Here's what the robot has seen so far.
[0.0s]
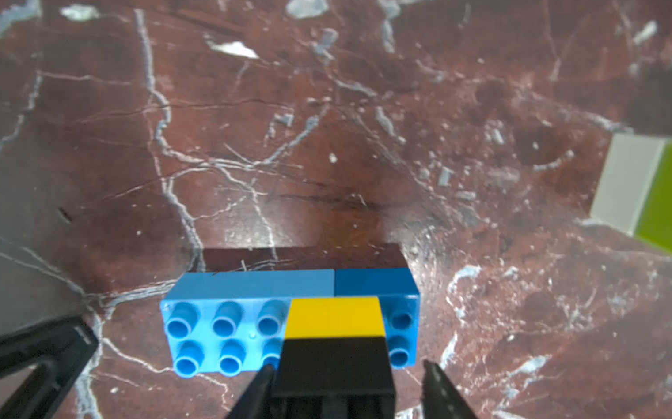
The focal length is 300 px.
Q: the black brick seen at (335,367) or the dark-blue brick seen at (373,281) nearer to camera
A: the black brick
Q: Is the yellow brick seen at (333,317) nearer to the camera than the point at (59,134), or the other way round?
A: the yellow brick seen at (333,317)
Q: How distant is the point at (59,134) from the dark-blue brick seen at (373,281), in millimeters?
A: approximately 127 mm
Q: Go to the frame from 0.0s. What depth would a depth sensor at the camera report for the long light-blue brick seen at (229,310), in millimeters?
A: approximately 109 mm
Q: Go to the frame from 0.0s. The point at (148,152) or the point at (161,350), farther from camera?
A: the point at (161,350)
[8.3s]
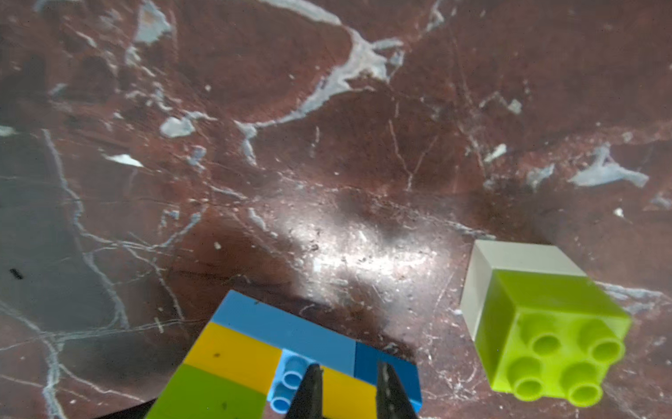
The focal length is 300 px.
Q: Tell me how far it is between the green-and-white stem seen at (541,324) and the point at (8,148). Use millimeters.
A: approximately 205 mm
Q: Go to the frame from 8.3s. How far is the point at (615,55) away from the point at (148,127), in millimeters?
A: approximately 162 mm
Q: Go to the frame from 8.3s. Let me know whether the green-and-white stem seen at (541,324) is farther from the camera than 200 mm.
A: no
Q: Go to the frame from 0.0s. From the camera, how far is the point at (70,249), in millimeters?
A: approximately 127 mm
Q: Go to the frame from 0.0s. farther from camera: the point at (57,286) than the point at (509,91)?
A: yes
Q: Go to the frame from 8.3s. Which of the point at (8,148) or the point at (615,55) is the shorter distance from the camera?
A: the point at (615,55)
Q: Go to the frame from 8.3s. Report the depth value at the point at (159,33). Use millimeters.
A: approximately 104 mm
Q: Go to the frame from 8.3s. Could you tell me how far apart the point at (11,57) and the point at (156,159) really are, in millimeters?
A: approximately 58 mm
